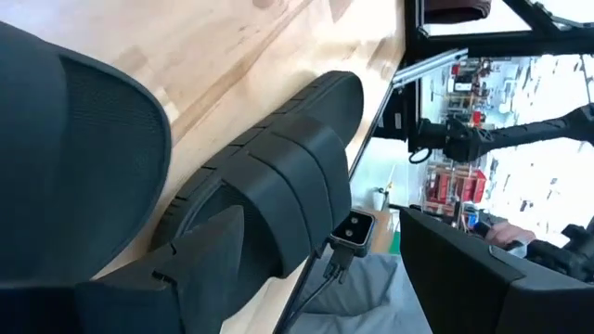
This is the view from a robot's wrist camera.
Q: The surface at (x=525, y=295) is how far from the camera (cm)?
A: 5.3 centimeters
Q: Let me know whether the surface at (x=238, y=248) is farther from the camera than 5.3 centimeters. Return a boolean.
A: true
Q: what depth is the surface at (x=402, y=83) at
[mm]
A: 568 millimeters
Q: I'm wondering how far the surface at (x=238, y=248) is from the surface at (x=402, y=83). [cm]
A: 55.1 centimeters
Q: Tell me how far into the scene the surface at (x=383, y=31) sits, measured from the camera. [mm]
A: 463 millimeters
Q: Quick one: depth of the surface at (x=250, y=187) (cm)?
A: 16.6 centimeters
